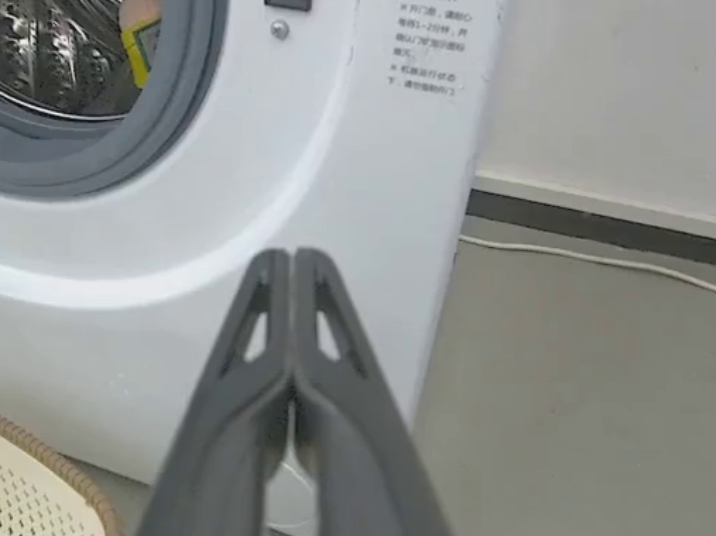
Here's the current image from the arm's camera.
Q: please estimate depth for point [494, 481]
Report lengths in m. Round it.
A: The depth is 0.69 meters.
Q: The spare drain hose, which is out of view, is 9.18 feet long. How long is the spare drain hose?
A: The spare drain hose is 9.18 feet long.
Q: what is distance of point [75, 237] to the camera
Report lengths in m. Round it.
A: Depth: 0.45 meters.
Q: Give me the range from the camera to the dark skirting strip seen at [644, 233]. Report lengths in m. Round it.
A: Close to 0.94 meters.
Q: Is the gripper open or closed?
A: Closed, or nearly so
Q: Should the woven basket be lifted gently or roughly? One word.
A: Gently
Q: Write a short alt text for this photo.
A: A grey gripper points toward the front of a white washing machine, with a woven basket at the lower left.
